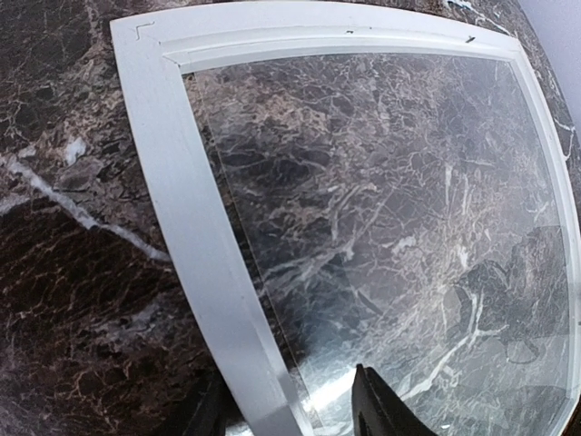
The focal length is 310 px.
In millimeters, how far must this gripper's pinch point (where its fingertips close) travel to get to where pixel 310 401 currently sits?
24

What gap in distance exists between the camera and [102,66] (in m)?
0.091

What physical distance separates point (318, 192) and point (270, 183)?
1.9 centimetres

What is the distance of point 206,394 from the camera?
0.246 ft

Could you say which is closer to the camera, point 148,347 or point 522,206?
point 148,347

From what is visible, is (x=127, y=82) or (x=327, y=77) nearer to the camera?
(x=127, y=82)

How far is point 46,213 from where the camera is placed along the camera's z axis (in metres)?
0.080

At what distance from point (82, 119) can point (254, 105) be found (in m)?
0.063

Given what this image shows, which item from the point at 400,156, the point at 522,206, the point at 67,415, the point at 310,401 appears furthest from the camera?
the point at 522,206

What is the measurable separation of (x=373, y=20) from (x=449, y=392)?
0.674ft

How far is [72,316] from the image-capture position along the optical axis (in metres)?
0.080

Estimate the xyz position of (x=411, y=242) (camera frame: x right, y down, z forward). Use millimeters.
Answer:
(59, 11, 134)

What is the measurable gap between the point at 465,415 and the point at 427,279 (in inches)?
4.05

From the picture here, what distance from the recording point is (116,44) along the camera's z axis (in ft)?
0.296

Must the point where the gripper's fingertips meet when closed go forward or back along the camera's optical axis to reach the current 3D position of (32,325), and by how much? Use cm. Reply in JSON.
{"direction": "back", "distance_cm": 1.8}

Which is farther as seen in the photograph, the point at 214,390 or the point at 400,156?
the point at 400,156

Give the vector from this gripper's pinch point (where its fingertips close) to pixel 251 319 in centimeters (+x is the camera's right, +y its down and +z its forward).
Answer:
(-1.3, -2.1, 0.6)

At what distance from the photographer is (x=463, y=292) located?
5.76 inches

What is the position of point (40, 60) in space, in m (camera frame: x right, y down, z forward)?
(-0.091, -0.059, 0.081)

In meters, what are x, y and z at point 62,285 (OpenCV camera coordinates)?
(-0.070, 0.021, 0.080)

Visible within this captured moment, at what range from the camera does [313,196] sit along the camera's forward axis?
11.7cm

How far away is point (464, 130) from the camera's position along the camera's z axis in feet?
0.532

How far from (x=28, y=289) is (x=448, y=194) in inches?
7.40

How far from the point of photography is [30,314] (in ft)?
0.244

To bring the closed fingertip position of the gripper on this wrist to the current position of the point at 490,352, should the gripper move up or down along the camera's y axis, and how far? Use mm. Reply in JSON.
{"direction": "down", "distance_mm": 31}

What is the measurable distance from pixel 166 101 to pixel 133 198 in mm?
34

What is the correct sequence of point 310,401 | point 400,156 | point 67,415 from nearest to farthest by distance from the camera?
point 67,415 → point 310,401 → point 400,156
